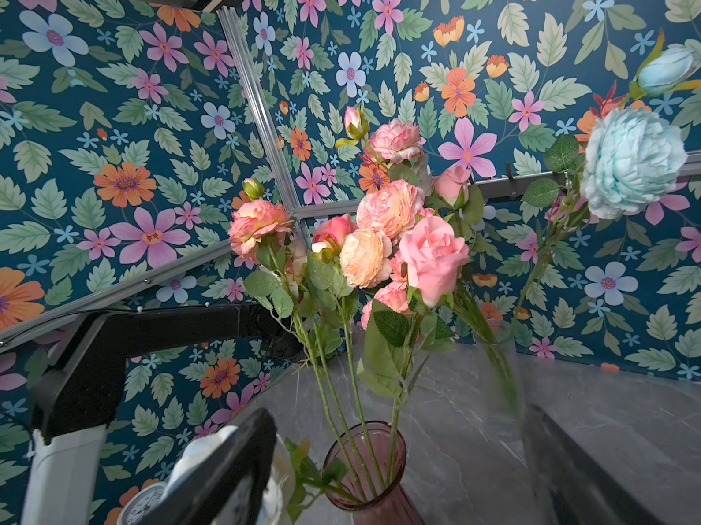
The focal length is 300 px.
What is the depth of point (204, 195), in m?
0.781
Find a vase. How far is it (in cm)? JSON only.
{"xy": [385, 507], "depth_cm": 30.6}
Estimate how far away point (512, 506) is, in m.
0.453
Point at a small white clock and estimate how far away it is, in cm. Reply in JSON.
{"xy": [141, 509], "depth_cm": 55.2}
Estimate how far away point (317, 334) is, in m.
0.397
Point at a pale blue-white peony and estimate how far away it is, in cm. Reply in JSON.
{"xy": [635, 146], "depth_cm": 21.3}
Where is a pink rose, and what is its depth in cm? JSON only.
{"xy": [435, 252], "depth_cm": 21.9}
